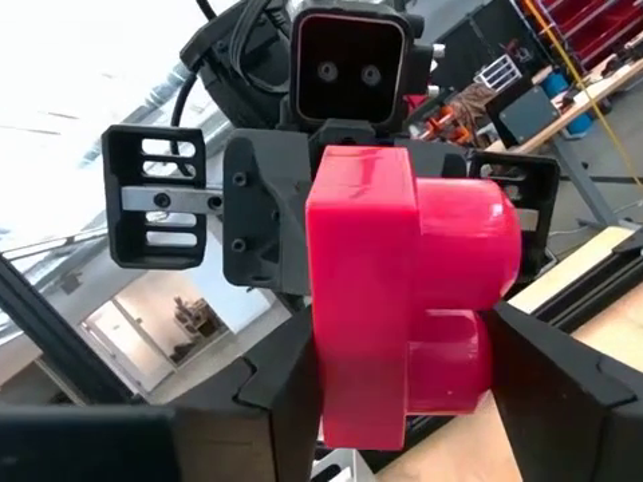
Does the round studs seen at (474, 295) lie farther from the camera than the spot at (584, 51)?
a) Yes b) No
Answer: b
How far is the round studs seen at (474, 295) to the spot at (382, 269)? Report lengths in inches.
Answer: 0.9 inches
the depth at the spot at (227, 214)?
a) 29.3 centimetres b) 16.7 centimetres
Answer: b
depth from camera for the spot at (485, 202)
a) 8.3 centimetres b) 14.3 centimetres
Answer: a
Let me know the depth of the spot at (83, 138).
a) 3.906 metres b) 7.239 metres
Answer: a
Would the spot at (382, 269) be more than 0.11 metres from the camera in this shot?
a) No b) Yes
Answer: a
